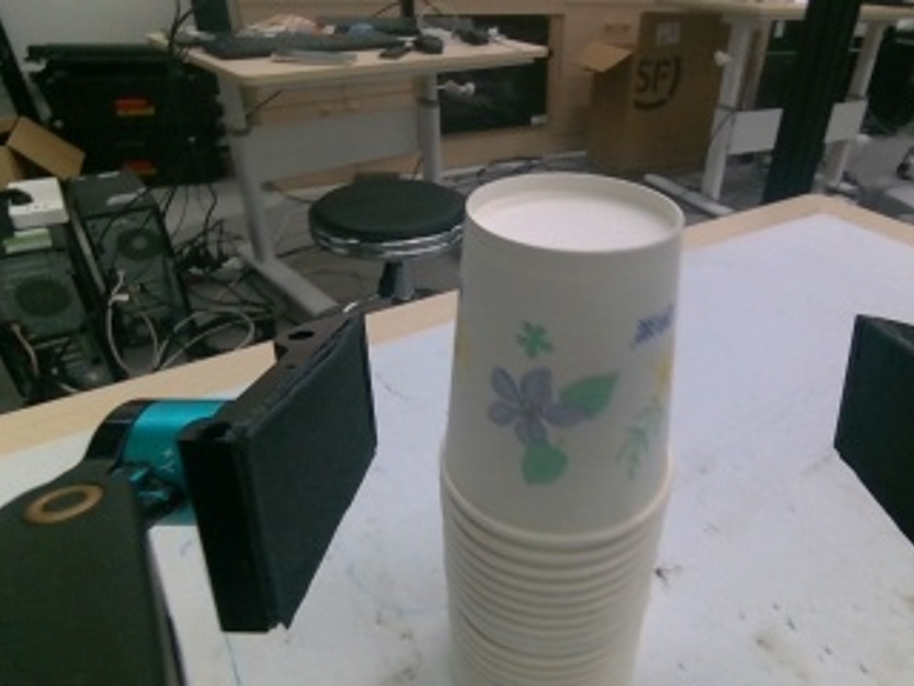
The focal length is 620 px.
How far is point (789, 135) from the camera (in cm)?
141.9
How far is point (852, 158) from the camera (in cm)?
313.6
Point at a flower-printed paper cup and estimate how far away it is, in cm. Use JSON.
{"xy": [558, 424], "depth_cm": 14.9}
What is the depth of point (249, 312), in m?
1.627
